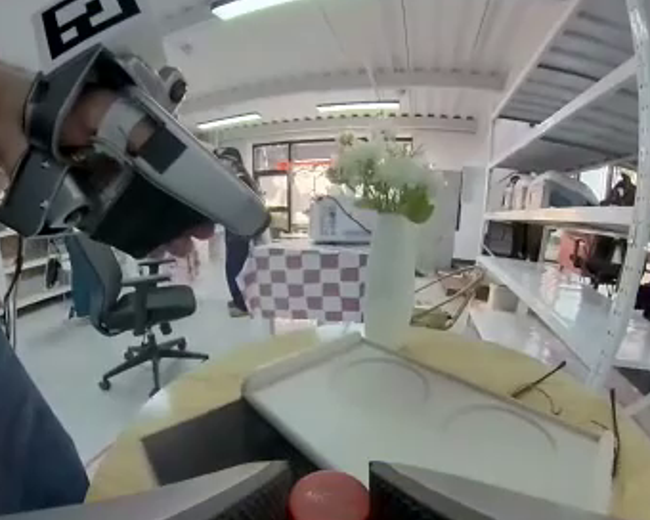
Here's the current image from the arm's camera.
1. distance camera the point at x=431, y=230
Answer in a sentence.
Relative to the camera, the point at x=431, y=230 sits at a depth of 5.043 metres.
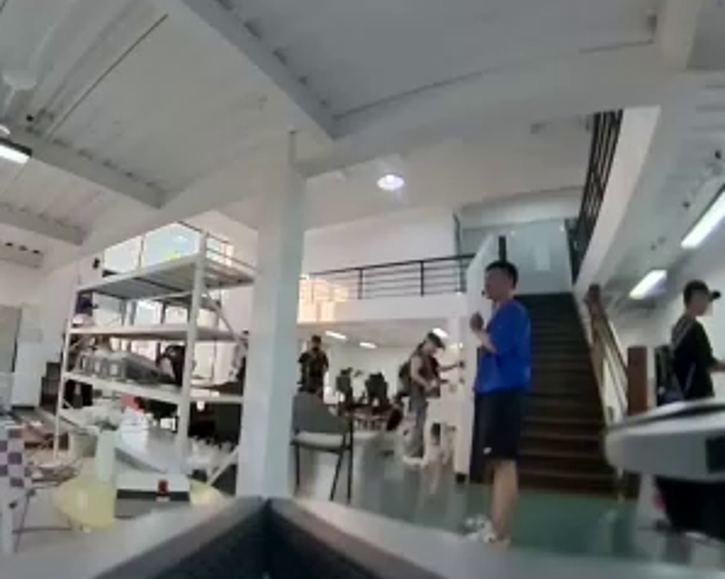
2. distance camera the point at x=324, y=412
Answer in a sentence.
Relative to the camera, the point at x=324, y=412 sits at a depth of 2.399 metres.
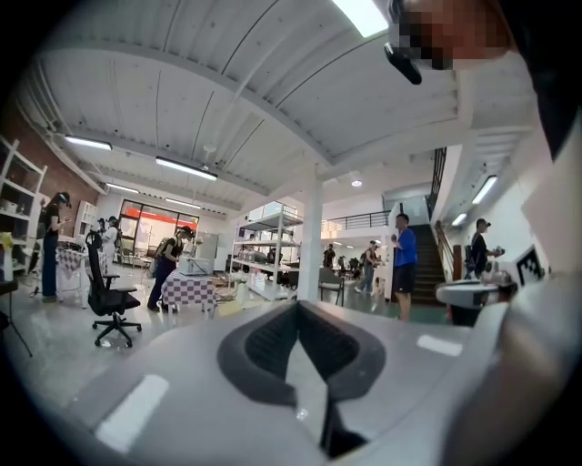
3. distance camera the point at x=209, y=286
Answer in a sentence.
Relative to the camera, the point at x=209, y=286 sits at a depth of 1.651 metres.
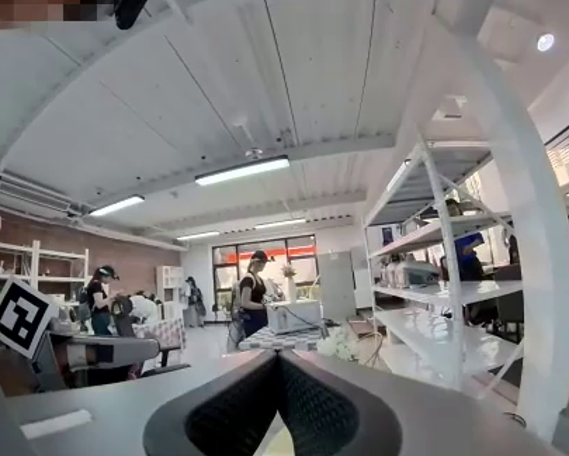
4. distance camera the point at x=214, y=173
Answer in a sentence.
Relative to the camera, the point at x=214, y=173 sits at a depth of 2.407 metres.
